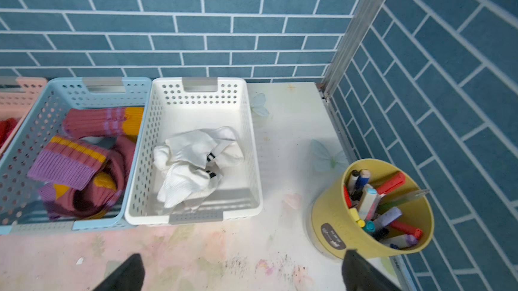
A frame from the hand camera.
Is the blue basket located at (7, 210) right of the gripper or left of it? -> left
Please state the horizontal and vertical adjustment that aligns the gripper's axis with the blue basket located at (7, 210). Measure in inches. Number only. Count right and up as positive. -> -14.8, -5.7
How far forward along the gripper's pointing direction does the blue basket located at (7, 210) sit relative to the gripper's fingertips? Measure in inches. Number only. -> 7.2
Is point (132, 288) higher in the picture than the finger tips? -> no
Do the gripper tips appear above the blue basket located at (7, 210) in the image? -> no
